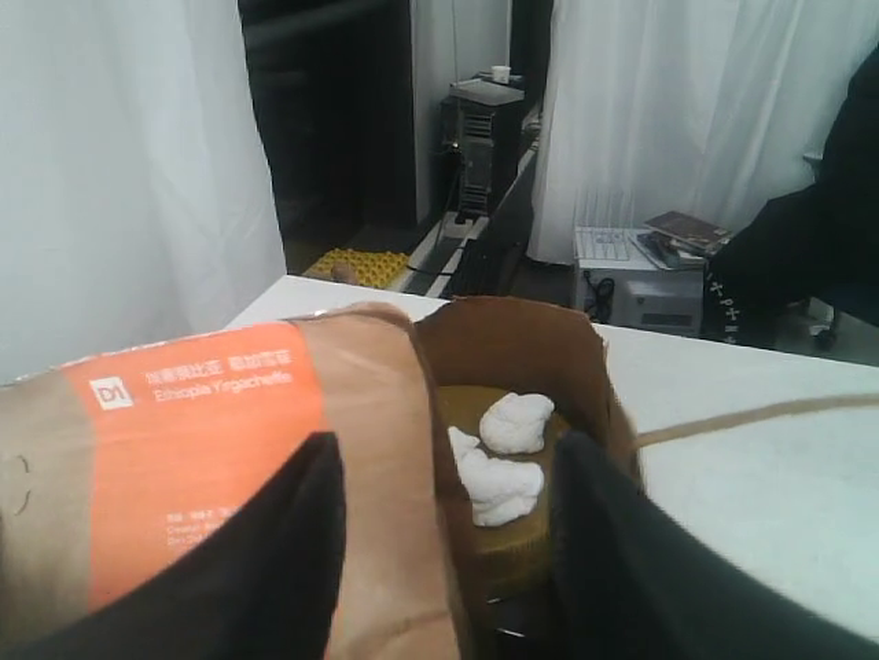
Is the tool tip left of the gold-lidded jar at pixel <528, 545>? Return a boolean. true
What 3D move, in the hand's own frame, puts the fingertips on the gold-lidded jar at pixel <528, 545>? right by 1.0 in / down by 2.9 in / forward by 2.7 in
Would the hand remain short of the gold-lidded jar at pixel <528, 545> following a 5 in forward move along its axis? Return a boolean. false
